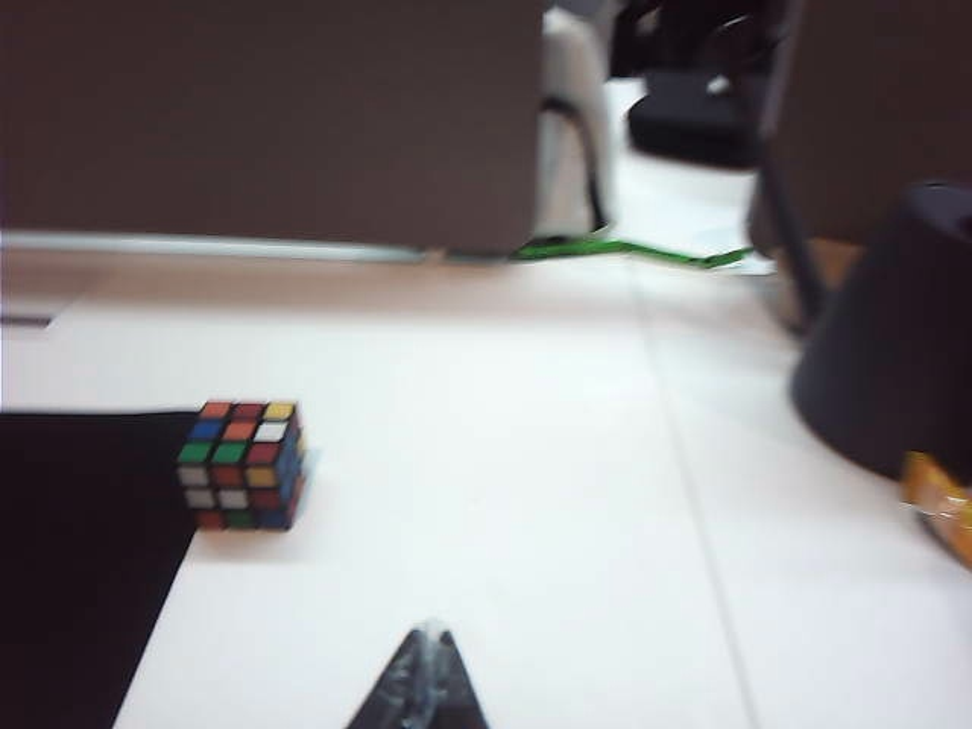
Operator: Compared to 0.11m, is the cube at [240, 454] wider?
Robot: no
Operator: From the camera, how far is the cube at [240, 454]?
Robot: Depth: 0.397m.
